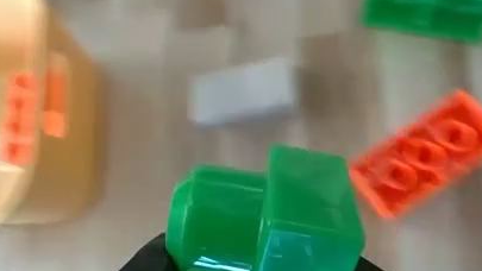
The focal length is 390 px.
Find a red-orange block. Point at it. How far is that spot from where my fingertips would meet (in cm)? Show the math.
Where the fingertips would meet: at (244, 255), depth ≈ 11.0 cm
Red-orange block: at (442, 146), depth ≈ 18.1 cm
Ahead = object depth - fingertip depth = 18.1 - 11.0 = 7.1 cm
Right of the fingertips ≈ 10.0 cm
Down from the fingertips ≈ -3.8 cm
Distance = √(ahead² + right² + down²) = √(7.1² + 10.0² + (-3.8)²) = 12.8 cm
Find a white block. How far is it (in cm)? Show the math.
Location: (244, 93)
Edges: (189, 100), (294, 84)
Size in the image = √((294 - 189)² + (100 - 84)²) = 106 px
Physical size ≈ 6.2 cm
Distance from the camera = focal length · physical size / size in the image = 390 · 6.2 / 106 = 22.8 cm
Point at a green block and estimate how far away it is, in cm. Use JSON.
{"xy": [437, 4], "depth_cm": 19.2}
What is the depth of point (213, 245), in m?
0.083
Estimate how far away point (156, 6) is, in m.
0.272
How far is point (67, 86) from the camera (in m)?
0.217
